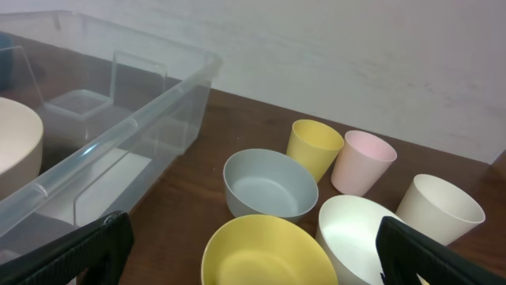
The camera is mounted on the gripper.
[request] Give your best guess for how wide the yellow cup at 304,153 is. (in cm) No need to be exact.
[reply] 7 cm.
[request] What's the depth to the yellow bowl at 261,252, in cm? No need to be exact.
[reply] 27 cm.
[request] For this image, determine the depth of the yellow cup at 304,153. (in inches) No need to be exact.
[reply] 14 in.
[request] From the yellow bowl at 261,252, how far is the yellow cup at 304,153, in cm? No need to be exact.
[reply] 14 cm.
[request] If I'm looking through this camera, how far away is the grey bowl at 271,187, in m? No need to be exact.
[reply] 0.37 m.
